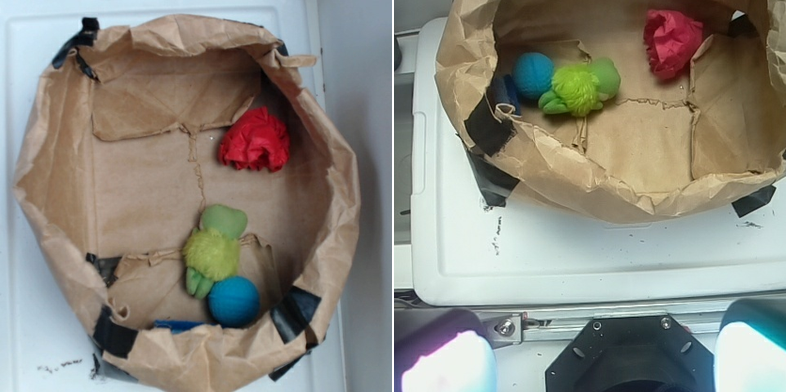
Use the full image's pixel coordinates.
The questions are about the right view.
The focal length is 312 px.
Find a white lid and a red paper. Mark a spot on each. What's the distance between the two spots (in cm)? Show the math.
White lid: pixel (626, 252), depth ≈ 28.9 cm
Red paper: pixel (669, 41), depth ≈ 26.0 cm
Gap across the image ≈ 18.7 cm
Depth gap = 28.9 - 26.0 = 2.9 cm
Straight-line distance = sqrt(gap across the image^2 + depth gap^2) = sqrt(18.7^2 + 2.9^2) = 18.9 cm
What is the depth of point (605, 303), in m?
0.287
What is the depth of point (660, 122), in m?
0.297
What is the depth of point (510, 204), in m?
0.297
